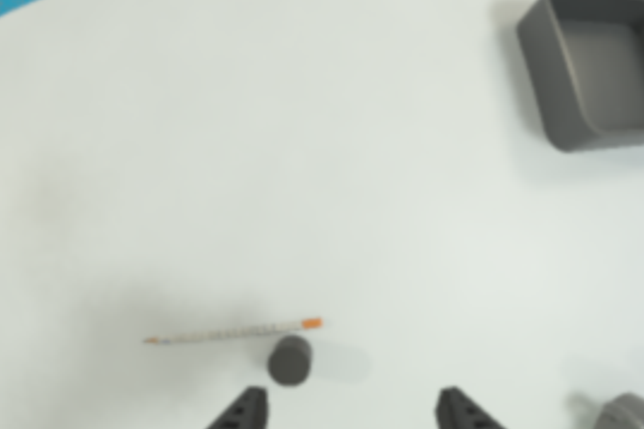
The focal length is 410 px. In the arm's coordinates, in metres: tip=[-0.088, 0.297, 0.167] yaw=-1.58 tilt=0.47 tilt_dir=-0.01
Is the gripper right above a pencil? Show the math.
Pencil: at (238, 331)
Going straight down, the gripper lands at: (341, 320)
Error right in the picture ≈ -0.077 m
Error up in the picture ≈ -0.010 m
Picture right, in the arm's axes = (cos(yaw), sin(yaw)) = (cos(-1.58), sin(-1.58)) = (-0.009, -1.000)
Picture up, in the arm's axes = (-sin(yaw), cos(yaw)) = (1.000, -0.009)
Move = error right × picture right + error up × picture up = -0.077 × (-0.009, -1.000) + (-0.010) × (1.000, -0.009) = (-0.009, 0.077) m
Target = tip + move = (-0.088, 0.297) + (-0.009, 0.077) = (-0.097, 0.374) m
Distance to move = √((-0.009)² + 0.077²) = 0.078 m
Lined up (within 0.02 m)? 0.078 ≥ 0.02, so no
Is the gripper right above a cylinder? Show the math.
Cylinder: at (290, 360)
Going straight down, the gripper lands at: (341, 320)
Error right in the picture ≈ -0.035 m
Error up in the picture ≈ -0.021 m
Picture right, in the arm's axes = (cos(yaw), sin(yaw)) = (cos(-1.58), sin(-1.58)) = (-0.009, -1.000)
Picture up, in the arm's axes = (-sin(yaw), cos(yaw)) = (1.000, -0.009)
Move = error right × picture right + error up × picture up = -0.035 × (-0.009, -1.000) + (-0.021) × (1.000, -0.009) = (-0.021, 0.035) m
Target = tip + move = (-0.088, 0.297) + (-0.021, 0.035) = (-0.109, 0.332) m
Distance to move = √((-0.021)² + 0.035²) = 0.041 m
Lined up (within 0.02 m)? 0.041 ≥ 0.02, so no
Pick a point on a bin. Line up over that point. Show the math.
Bin: at (611, 70)
Going straight down, the gripper lands at: (341, 320)
Error right in the picture ≈ 0.259 m
Error up in the picture ≈ 0.223 m
Picture right, in the arm's axes = (cos(yaw), sin(yaw)) = (cos(-1.58), sin(-1.58)) = (-0.009, -1.000)
Picture up, in the arm's axes = (-sin(yaw), cos(yaw)) = (1.000, -0.009)
Move = error right × picture right + error up × picture up = 0.259 × (-0.009, -1.000) + 0.223 × (1.000, -0.009) = (0.221, -0.261) m
Target = tip + move = (-0.088, 0.297) + (0.221, -0.261) = (0.133, 0.036) m
Distance to move = √(0.221² + (-0.261)²) = 0.342 m
Lined up before the move (within 0.02 m)? 0.342 ≥ 0.02, so no
